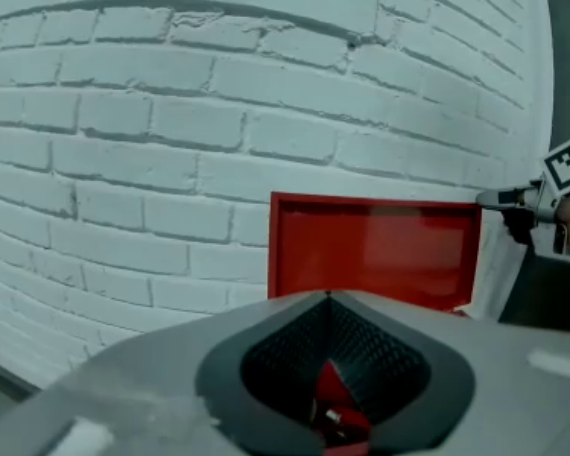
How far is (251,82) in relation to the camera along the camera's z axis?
24.3 centimetres

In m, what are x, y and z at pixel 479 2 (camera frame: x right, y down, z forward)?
(0.348, -0.390, 0.192)

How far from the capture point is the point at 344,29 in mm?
218

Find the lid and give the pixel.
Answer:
[374,251]

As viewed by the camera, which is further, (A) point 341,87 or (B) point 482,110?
(B) point 482,110

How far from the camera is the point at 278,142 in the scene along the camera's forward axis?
0.897 ft

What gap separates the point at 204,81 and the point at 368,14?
24.1cm

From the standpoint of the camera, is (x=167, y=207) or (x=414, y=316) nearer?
(x=414, y=316)

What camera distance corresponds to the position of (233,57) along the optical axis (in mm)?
229

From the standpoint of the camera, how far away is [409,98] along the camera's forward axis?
0.262 m

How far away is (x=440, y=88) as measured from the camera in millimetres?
257

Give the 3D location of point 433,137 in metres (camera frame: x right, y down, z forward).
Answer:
(0.228, -0.131, 0.286)

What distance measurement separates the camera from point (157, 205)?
29.2 cm

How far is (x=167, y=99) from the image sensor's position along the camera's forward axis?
0.243m

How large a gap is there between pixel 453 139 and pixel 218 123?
358 millimetres

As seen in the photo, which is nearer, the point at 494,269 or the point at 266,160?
the point at 266,160

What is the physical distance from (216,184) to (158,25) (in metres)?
0.223

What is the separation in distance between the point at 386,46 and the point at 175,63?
28.6 centimetres
